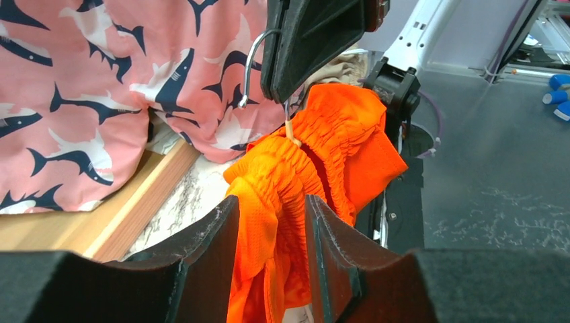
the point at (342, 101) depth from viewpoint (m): 0.235
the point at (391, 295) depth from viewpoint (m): 0.041
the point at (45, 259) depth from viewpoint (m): 0.033
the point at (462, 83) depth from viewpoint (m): 0.683
